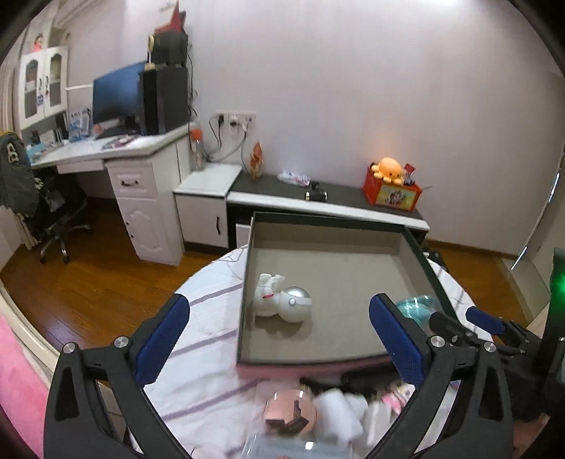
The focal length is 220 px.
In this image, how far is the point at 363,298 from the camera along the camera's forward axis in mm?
291

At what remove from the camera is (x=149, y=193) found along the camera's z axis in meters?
0.894

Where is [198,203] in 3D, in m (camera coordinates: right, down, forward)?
(-0.415, -0.152, 1.087)

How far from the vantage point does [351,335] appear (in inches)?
9.54

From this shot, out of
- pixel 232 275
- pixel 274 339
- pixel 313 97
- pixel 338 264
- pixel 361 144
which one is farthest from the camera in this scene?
pixel 361 144

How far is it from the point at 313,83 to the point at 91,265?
181.4 centimetres

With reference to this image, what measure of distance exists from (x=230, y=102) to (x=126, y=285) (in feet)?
4.060

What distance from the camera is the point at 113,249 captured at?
4.013 ft

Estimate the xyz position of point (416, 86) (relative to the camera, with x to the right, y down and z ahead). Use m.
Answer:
(0.841, -0.886, 0.889)

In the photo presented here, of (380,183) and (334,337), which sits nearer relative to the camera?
(334,337)

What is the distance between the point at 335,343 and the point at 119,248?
1.557m

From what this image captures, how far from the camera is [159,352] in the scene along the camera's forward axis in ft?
0.227

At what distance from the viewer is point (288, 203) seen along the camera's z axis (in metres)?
1.080

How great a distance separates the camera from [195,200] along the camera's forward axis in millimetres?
1074

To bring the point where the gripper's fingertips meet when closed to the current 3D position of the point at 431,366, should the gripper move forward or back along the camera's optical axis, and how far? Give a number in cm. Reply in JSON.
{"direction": "back", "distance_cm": 8.1}

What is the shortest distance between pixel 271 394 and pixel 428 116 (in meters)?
1.554

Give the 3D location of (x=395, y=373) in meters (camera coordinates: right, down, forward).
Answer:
(0.126, 0.151, 0.171)

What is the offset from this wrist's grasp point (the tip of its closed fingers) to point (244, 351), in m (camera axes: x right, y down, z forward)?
(-0.036, 0.096, 0.083)

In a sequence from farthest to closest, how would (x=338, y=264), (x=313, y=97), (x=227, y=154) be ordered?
(x=227, y=154) → (x=313, y=97) → (x=338, y=264)

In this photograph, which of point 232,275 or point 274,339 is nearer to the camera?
point 274,339

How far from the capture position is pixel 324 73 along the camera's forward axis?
0.948 metres

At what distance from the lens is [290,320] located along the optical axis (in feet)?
0.760

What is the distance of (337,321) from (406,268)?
176 millimetres

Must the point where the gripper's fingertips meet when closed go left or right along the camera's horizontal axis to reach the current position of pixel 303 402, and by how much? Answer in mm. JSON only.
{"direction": "right", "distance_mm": 22}

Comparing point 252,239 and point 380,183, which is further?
point 380,183

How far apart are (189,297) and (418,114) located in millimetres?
1491

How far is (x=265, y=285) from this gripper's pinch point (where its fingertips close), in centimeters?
11.3
